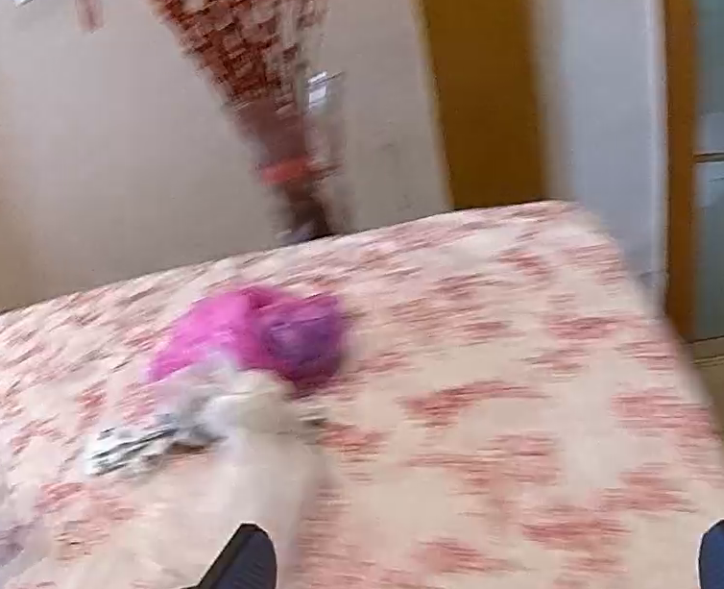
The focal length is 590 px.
the surface at (311, 461) depth estimate (centimetres) = 28.1
the surface at (86, 527) z-depth (centimetres) = 28.5
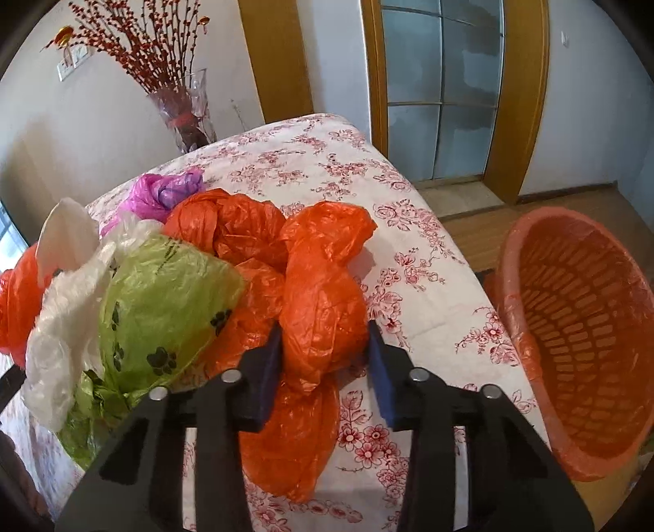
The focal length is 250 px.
the surface at (283, 349) depth estimate (centimetres) = 10.2
the surface at (469, 127) z-depth (centimetres) = 112.6
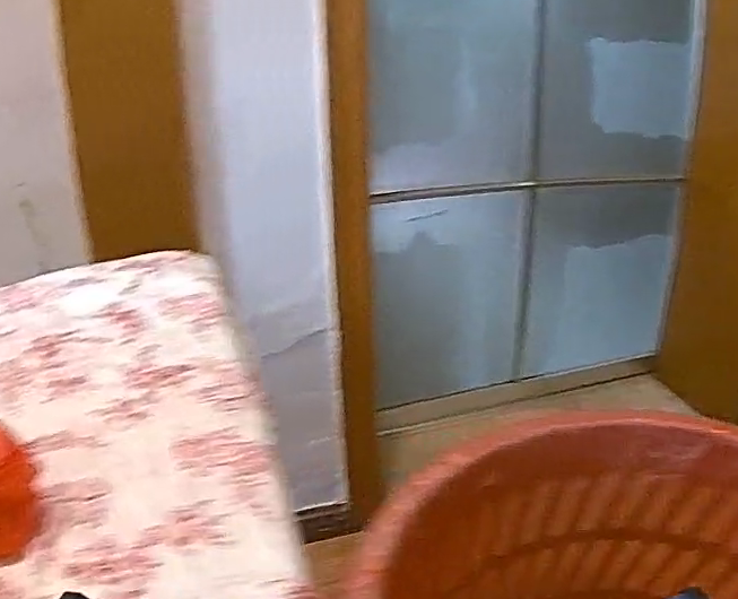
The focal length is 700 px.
the surface at (355, 111) depth estimate (centimetres) = 98.1
the surface at (302, 223) z-depth (centimetres) = 104.1
